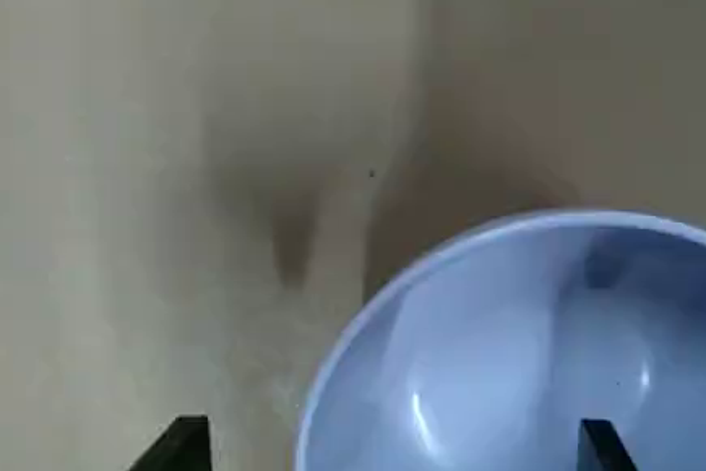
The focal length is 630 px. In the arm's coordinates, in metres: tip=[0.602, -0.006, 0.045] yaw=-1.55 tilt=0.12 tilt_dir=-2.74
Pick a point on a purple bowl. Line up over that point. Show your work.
Purple bowl: pixel (463, 345)
Spot straight below the gripper: (399, 375)
Error right in the image ≈ 0.019 m
Error up in the image ≈ 0.007 m
Image right, in the arm's axes = (cos(yaw), sin(yaw)) = (cos(-1.55), sin(-1.55)) = (0.021, -1.000)
Image up, in the arm's axes = (-sin(yaw), cos(yaw)) = (1.000, 0.021)
Move = error right × image right + error up × image up = 0.019 × (0.021, -1.000) + 0.007 × (1.000, 0.021) = (0.007, -0.019) m
Goal = tip + move = (0.602, -0.006) + (0.007, -0.019) = (0.609, -0.025) m
Length of the move = √(0.007² + (-0.019)²) = 0.02025 m
Lined up already (within 0.02 m)? 0.02025 ≥ 0.02, so no
